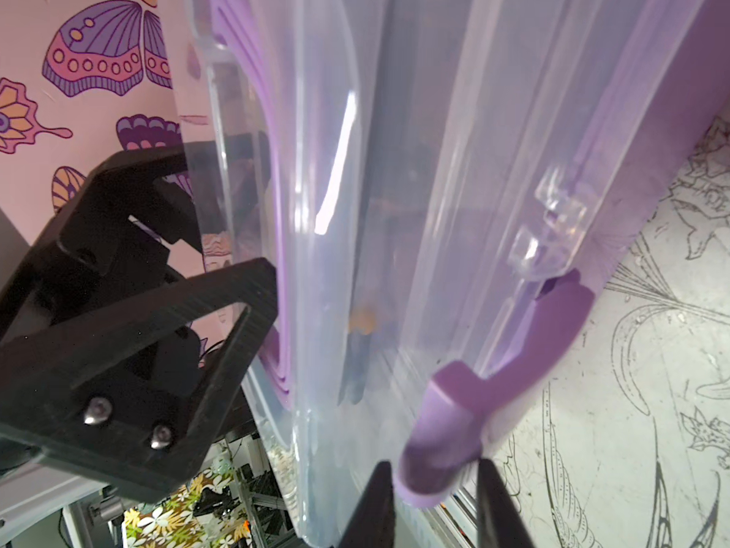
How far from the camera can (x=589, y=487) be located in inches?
7.83

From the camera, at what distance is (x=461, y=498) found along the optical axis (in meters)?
0.324

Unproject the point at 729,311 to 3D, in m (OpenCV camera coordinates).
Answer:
(0.122, 0.012, 0.121)

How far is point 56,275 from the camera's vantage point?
179 millimetres

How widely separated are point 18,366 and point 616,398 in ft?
0.683

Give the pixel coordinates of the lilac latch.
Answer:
[502,378]

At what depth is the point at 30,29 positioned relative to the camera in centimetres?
55.7

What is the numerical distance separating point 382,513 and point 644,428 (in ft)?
0.466

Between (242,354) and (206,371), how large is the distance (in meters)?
0.015

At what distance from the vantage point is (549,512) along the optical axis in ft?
0.764

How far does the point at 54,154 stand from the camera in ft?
2.019

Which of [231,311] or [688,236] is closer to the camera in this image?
[688,236]

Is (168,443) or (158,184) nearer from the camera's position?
(168,443)

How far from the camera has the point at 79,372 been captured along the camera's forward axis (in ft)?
0.430

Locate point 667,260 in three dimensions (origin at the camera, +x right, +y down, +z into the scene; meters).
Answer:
(0.110, -0.004, 0.134)

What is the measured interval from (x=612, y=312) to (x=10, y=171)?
2.368ft

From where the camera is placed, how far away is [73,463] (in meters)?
0.142

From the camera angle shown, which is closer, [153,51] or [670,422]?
[670,422]
